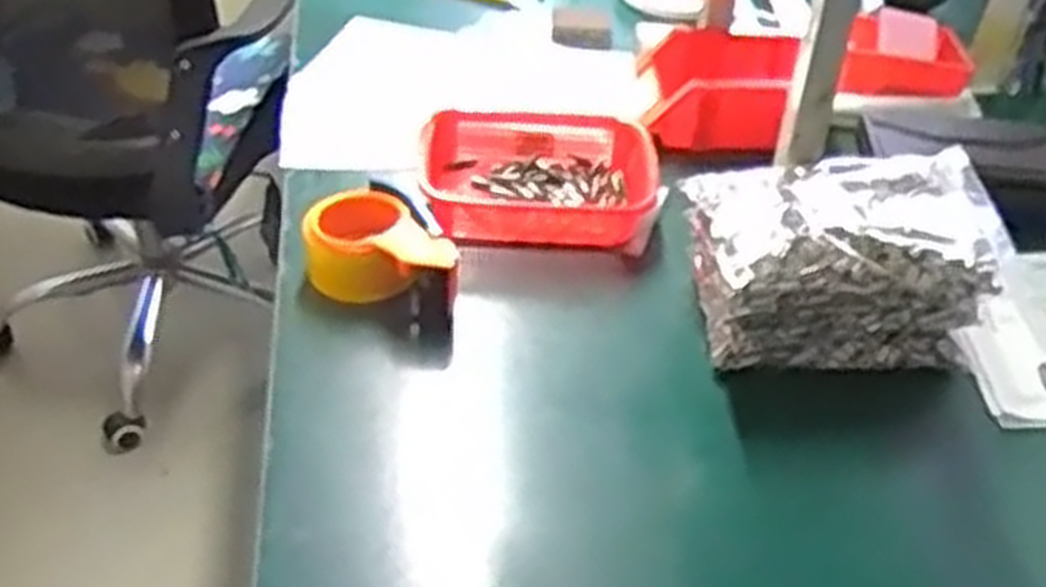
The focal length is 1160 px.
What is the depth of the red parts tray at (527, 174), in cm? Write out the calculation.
Endpoints: (421, 174), (661, 188)
True span ≈ 23.3 cm
Apparent span = √((661 - 421)² + (188 - 174)²) = 240 px
Distance from the camera = focal length · true span / apparent span = 1160 · 23.3 / 240 = 112.6 cm
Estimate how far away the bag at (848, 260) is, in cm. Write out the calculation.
Endpoints: (691, 251), (1014, 251)
True span ≈ 27.4 cm
Apparent span = 1014 - 691 = 323 px
Distance from the camera = focal length · true span / apparent span = 1160 · 27.4 / 323 = 98.4 cm
